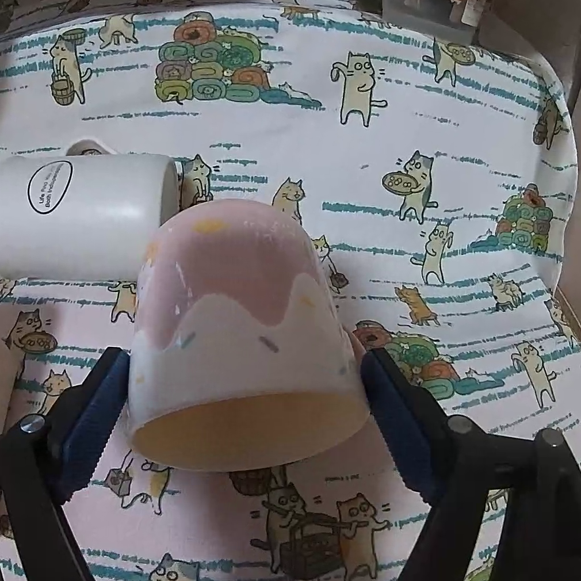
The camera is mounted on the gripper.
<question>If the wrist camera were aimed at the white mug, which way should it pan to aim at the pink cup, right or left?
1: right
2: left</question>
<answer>1</answer>
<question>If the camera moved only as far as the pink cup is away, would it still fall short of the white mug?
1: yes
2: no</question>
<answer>1</answer>
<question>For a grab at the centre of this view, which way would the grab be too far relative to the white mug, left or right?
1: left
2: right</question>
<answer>2</answer>
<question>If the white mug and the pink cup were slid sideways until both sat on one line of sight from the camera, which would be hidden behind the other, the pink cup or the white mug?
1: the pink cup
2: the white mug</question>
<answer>2</answer>
